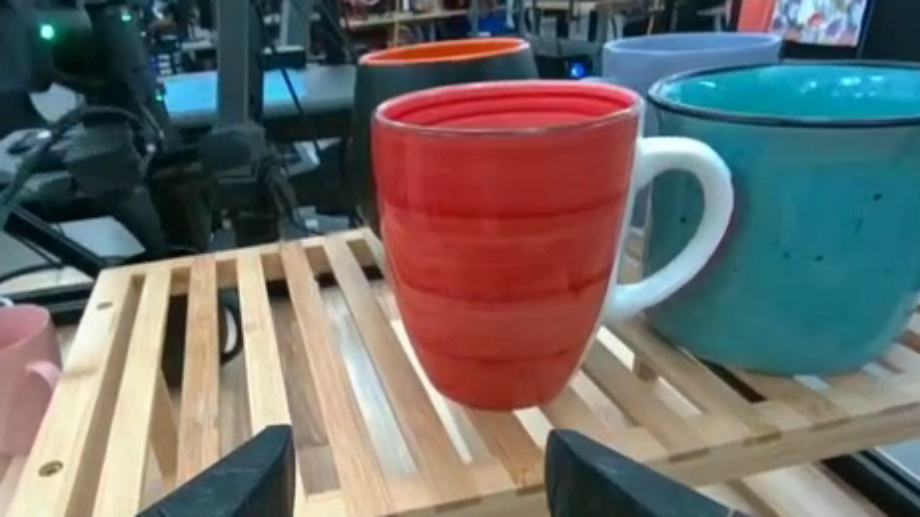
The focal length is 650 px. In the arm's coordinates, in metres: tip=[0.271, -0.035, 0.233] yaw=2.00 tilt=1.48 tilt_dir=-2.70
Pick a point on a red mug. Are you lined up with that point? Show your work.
Red mug: at (505, 242)
Going straight down, the gripper lands: below the image
Gap right in the image ≈ 0.032 m
Gap up in the image ≈ 0.104 m
Image right, in the arm's axes = (cos(yaw), sin(yaw)) = (cos(2.00), sin(2.00)) = (-0.416, 0.909)
Image up, in the arm's axes = (-sin(yaw), cos(yaw)) = (-0.909, -0.416)
Move = gap right · image right + gap up · image up = 0.032 · (-0.416, 0.909) + 0.104 · (-0.909, -0.416) = (-0.108, -0.014) m
New position = tip + move = (0.271, -0.035) + (-0.108, -0.014) = (0.163, -0.049) m
Distance to move = √((-0.108)² + (-0.014)²) = 0.109 m
Lined up (within 0.02 m)? 0.109 ≥ 0.02, so no
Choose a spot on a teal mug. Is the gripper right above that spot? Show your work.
Teal mug: at (815, 202)
Going straight down, the gripper lands: below the image
Gap right in the image ≈ 0.139 m
Gap up in the image ≈ 0.122 m
Image right, in the arm's axes = (cos(yaw), sin(yaw)) = (cos(2.00), sin(2.00)) = (-0.416, 0.909)
Image up, in the arm's axes = (-sin(yaw), cos(yaw)) = (-0.909, -0.416)
Move = gap right · image right + gap up · image up = 0.139 · (-0.416, 0.909) + 0.122 · (-0.909, -0.416) = (-0.169, 0.076) m
New position = tip + move = (0.271, -0.035) + (-0.169, 0.076) = (0.102, 0.041) m
Distance to move = √((-0.169)² + 0.076²) = 0.185 m
Lined up (within 0.02 m)? 0.185 ≥ 0.02, so no
